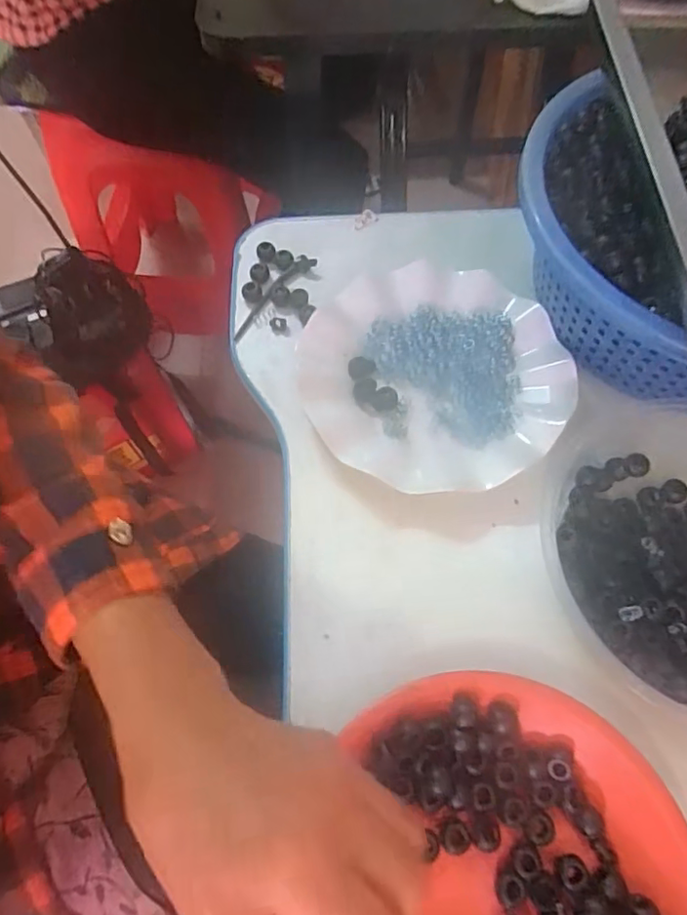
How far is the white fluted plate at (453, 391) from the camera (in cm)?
40.1
